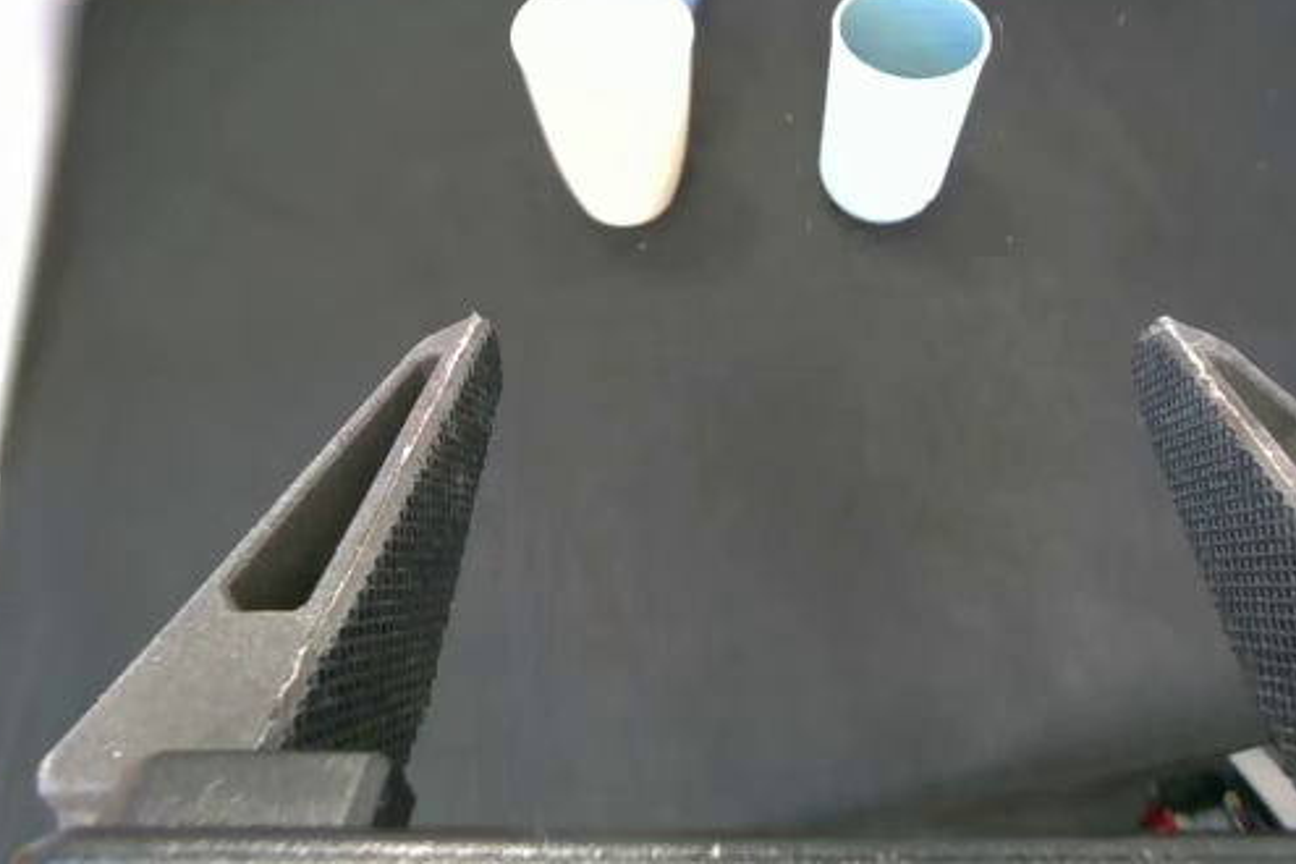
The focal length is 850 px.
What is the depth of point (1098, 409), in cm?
39.0
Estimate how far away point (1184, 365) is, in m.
0.11
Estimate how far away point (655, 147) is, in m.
0.40
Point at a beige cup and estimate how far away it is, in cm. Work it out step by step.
Position in the image: (606, 27)
Edge pixels: (532, 100), (687, 100)
Apparent size = 687 - 532 = 155 px
Physical size ≈ 6.9 cm
Depth = focal length · physical size / apparent size = 850 · 6.9 / 155 = 37.8 cm
